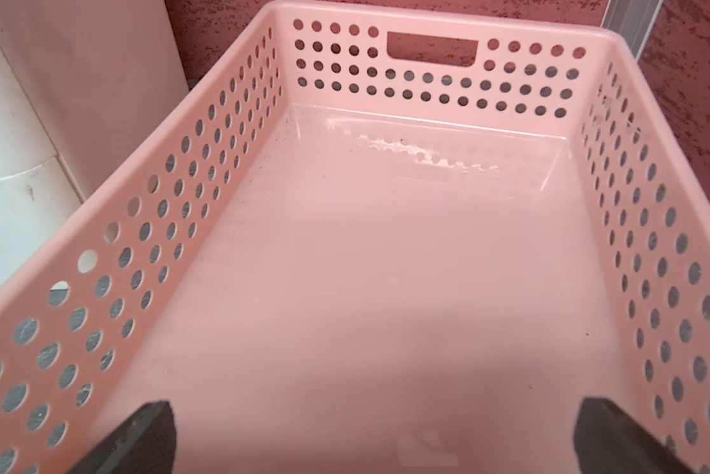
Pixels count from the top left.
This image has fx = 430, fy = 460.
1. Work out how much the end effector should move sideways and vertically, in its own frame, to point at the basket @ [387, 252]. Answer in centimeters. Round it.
right 1 centimeter, then down 6 centimeters
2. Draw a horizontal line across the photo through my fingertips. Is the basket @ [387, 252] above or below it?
above
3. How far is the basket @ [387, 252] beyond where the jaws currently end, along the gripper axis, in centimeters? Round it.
roughly 16 centimeters
